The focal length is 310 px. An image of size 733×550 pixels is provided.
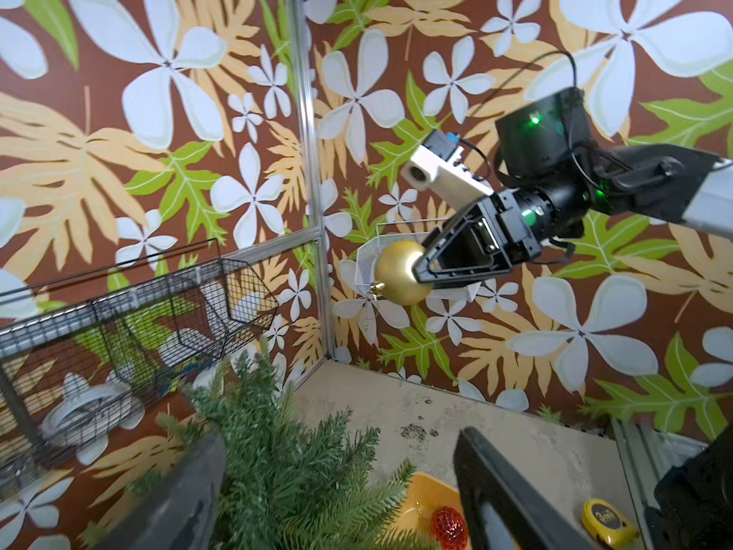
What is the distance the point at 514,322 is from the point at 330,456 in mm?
602

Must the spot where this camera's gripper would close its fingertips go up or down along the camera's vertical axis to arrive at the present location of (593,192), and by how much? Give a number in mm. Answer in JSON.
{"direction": "up", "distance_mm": 124}

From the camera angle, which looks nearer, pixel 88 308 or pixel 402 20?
pixel 88 308

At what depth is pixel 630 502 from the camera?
0.56 metres

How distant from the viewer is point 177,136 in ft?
1.71

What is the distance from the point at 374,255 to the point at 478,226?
56.8cm

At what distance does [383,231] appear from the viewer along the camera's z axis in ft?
2.74

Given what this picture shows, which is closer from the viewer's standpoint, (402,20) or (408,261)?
(408,261)

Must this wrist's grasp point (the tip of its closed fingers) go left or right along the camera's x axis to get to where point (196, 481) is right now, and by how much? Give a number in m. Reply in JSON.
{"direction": "left", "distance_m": 0.034}

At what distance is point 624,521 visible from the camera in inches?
19.84

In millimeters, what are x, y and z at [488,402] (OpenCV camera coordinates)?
(320, 317, 850)

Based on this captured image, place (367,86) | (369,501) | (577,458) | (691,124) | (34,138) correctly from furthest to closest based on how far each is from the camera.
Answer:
(367,86) > (577,458) > (691,124) > (34,138) > (369,501)

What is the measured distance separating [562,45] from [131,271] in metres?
0.82

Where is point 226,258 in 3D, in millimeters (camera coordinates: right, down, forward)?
(-290, -32, 613)

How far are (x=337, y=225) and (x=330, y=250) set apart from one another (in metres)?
0.08

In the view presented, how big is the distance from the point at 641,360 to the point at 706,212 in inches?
19.59

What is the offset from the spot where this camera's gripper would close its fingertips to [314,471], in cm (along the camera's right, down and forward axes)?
(-4.0, 11.5, 17.9)

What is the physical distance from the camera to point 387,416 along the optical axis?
74.5 centimetres

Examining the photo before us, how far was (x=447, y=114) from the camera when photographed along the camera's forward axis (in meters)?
0.68

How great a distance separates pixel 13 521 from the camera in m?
0.38

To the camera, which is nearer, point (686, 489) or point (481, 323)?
point (686, 489)

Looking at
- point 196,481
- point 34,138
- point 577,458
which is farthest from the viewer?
point 577,458

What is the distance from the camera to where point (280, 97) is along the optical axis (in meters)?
0.75

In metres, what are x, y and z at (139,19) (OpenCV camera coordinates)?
(-0.356, -0.375, 0.449)

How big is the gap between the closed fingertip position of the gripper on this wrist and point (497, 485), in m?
0.04

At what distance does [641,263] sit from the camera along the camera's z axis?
0.61 metres

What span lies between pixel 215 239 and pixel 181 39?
0.34 meters
